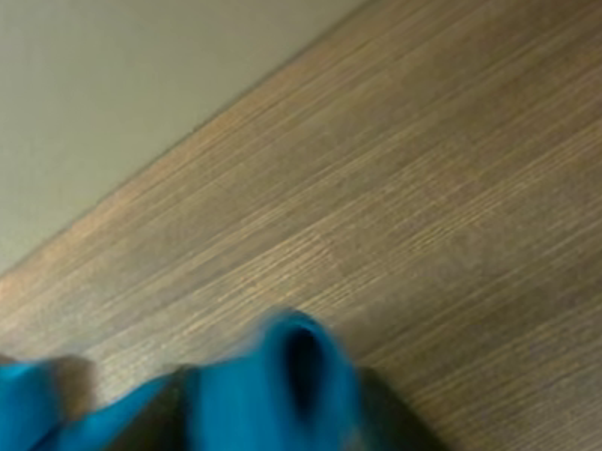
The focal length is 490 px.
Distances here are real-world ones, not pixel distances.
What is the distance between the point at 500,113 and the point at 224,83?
0.629 ft

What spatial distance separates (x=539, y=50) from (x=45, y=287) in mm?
395

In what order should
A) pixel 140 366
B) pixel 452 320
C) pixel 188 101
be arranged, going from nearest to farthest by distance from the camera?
1. pixel 452 320
2. pixel 140 366
3. pixel 188 101

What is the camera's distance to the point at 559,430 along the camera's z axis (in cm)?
22.7

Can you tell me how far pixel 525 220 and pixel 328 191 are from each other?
11.8 centimetres

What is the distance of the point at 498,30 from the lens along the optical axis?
31.8 centimetres

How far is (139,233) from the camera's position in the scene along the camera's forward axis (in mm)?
368

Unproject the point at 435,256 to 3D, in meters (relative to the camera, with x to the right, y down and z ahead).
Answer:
(0.075, 0.017, 0.278)

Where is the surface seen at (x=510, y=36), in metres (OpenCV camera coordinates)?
(0.135, -0.122, 0.313)

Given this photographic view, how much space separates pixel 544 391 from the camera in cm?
23.5

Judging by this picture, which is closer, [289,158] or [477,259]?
[477,259]

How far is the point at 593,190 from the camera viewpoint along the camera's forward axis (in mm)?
260

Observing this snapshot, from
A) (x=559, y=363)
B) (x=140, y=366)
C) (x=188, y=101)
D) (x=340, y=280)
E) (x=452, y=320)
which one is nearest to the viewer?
(x=559, y=363)

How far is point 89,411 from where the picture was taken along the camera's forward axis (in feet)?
1.067

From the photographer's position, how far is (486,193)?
0.281m

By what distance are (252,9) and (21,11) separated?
0.455 ft

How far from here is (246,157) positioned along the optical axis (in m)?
0.356

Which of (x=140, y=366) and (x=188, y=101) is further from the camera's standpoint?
(x=188, y=101)

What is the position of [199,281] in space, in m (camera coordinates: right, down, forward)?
(-0.069, 0.038, 0.332)

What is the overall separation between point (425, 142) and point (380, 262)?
8.3cm

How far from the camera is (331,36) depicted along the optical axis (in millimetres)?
367

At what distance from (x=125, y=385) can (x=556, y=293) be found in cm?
26.5
